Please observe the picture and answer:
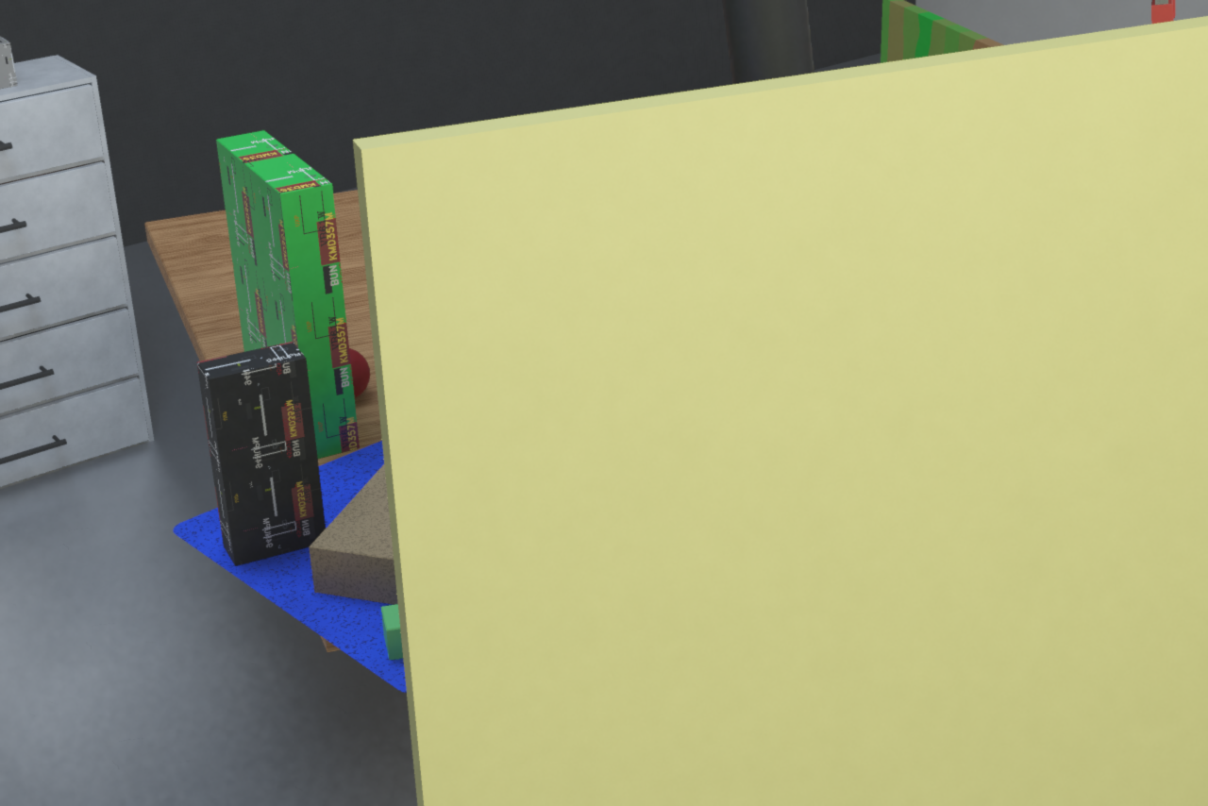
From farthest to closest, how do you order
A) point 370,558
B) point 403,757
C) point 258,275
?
point 403,757, point 258,275, point 370,558

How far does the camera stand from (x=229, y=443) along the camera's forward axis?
1610mm

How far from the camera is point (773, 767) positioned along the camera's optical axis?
131.2 cm

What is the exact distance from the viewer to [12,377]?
3219 millimetres

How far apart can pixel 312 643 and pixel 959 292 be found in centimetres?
180.6

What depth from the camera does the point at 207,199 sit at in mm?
4444

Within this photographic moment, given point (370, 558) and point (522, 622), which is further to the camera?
point (370, 558)

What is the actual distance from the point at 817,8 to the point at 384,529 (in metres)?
4.090

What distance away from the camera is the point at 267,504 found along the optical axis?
1651 mm

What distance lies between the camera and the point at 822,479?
1222 millimetres

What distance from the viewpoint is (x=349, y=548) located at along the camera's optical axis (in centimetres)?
159.1

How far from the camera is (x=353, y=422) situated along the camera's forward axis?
184.7 centimetres

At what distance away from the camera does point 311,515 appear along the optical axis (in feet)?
5.498

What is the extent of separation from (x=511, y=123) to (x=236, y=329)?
1.161 m

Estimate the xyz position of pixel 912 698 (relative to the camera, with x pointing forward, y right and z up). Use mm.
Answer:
(1333, 224, -215)

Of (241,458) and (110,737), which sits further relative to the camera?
(110,737)

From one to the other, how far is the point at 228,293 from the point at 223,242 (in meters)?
0.179

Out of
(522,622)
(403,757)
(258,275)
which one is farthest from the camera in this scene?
(403,757)

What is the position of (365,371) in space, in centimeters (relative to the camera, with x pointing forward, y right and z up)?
(194.5, -25.3, 3.4)

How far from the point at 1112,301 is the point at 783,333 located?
0.816ft

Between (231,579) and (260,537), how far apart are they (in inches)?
53.96

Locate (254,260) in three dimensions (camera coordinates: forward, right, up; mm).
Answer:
(1852, -353, 144)

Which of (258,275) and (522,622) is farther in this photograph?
(258,275)
